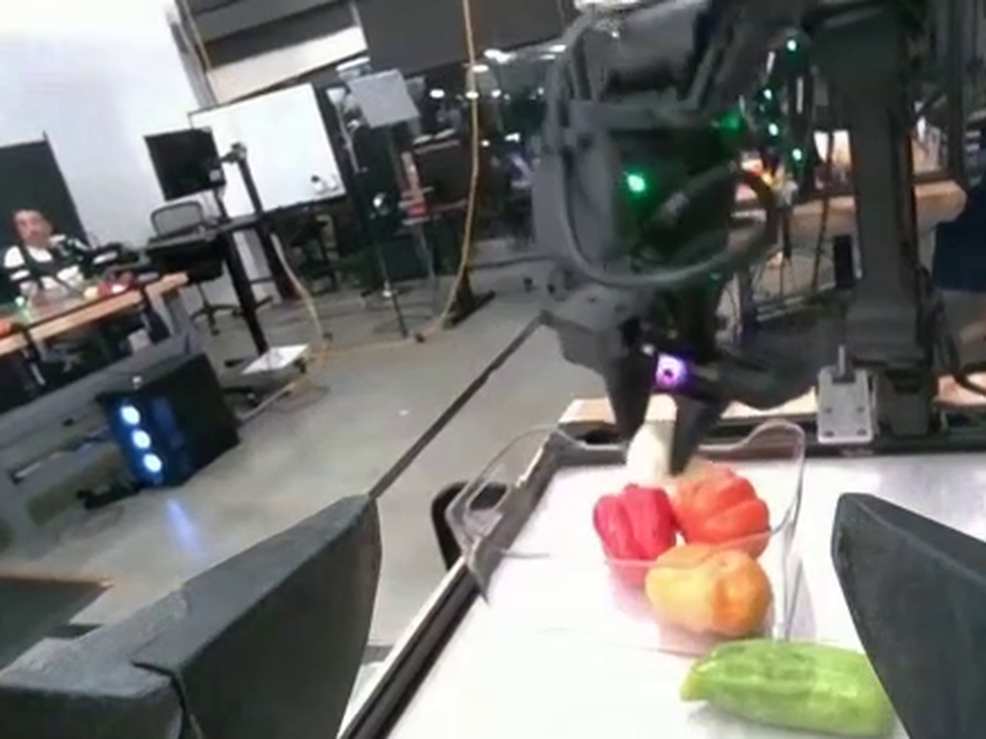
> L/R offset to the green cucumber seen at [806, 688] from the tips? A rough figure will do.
15 centimetres to the right
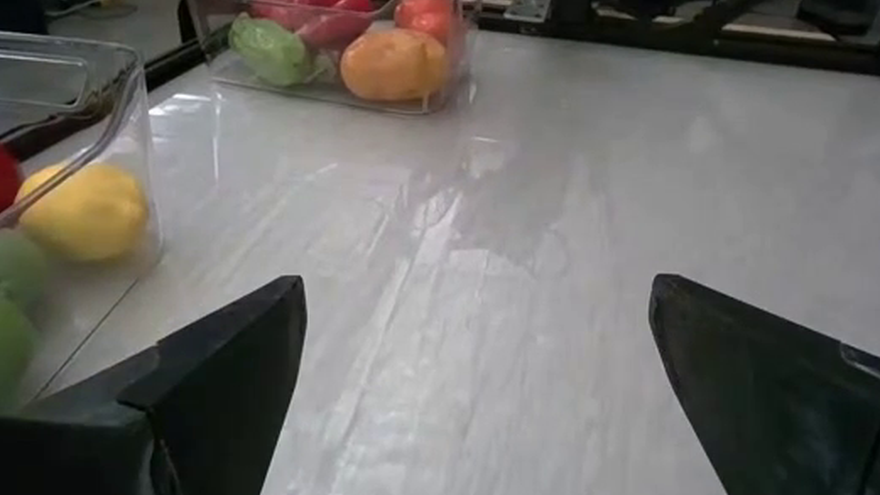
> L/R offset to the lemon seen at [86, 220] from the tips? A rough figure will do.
17 centimetres to the left
